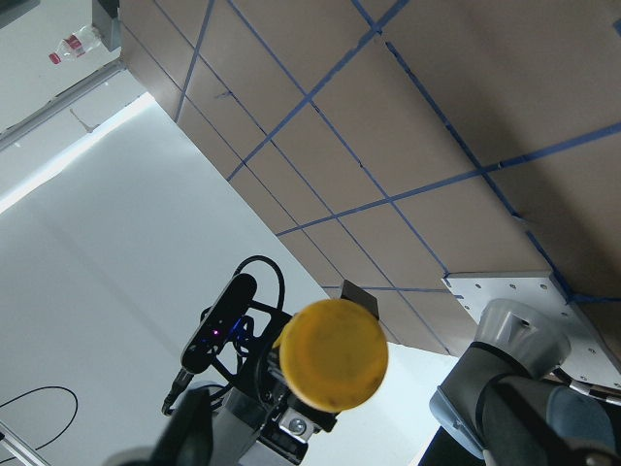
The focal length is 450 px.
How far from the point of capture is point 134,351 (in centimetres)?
233.5

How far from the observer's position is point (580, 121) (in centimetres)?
47.3

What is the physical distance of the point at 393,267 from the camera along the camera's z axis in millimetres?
1037

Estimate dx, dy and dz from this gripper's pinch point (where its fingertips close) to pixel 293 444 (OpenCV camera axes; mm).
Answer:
(-23, 62, 95)

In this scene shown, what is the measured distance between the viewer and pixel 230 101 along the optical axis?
1030mm

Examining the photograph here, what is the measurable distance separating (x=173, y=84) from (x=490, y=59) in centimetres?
92.8

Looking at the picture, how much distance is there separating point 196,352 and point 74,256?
2237mm

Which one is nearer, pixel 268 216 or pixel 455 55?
pixel 455 55

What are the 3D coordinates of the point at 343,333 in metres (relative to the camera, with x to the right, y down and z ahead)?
(0.011, 0.035, 0.157)

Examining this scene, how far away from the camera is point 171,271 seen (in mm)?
2417

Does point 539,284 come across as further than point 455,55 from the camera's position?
Yes

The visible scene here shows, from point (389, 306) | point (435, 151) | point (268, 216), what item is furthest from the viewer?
point (268, 216)

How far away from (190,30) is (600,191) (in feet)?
2.635

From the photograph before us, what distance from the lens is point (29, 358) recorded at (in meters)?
2.210

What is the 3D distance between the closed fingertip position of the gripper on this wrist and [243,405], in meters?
0.284

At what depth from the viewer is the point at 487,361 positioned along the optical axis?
71.8 cm

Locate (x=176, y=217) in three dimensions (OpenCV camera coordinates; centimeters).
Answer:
(-74.0, -8.2, 245.0)

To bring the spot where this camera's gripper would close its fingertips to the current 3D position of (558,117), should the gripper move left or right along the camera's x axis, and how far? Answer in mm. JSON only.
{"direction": "right", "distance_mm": 254}

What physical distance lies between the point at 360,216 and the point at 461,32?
20.26 inches

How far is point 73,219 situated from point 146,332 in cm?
68.9

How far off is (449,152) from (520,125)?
12.6 centimetres

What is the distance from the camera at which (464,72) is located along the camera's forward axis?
53.3 cm

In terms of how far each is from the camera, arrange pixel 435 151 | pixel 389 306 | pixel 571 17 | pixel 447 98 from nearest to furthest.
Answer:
1. pixel 571 17
2. pixel 447 98
3. pixel 435 151
4. pixel 389 306

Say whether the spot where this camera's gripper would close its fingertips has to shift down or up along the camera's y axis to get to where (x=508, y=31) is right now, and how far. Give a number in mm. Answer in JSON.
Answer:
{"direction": "up", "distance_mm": 264}

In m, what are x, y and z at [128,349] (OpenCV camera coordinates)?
(-0.950, 0.604, 2.329)

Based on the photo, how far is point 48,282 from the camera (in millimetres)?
2257
